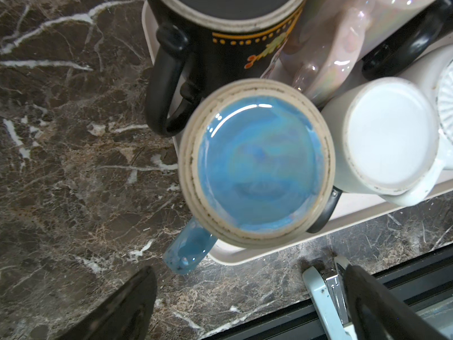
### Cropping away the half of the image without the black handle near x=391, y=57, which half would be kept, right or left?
right

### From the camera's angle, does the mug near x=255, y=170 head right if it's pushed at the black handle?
yes

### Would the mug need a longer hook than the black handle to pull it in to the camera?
no

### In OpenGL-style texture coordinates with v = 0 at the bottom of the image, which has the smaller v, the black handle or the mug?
the mug

